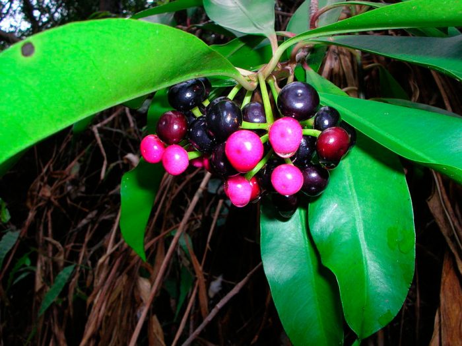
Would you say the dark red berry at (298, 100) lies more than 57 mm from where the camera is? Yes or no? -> Yes
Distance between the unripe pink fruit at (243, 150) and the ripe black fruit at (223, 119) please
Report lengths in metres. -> That's roughly 0.007 m.
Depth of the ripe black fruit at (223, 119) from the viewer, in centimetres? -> I'd estimate 9.2 cm.
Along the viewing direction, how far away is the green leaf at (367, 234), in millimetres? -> Looks like 110 mm.
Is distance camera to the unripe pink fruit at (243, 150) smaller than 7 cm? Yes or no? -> No
